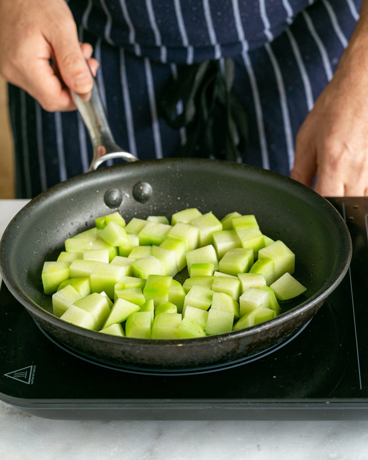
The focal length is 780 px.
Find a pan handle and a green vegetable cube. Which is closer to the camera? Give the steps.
Pan handle: at (99, 129), depth ≈ 68.9 cm
Green vegetable cube: at (279, 258), depth ≈ 57.7 cm
Depths: 57.7 < 68.9
Closer: green vegetable cube
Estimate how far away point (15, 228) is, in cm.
57.1
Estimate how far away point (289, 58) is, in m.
0.83
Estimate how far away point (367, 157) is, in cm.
69.0
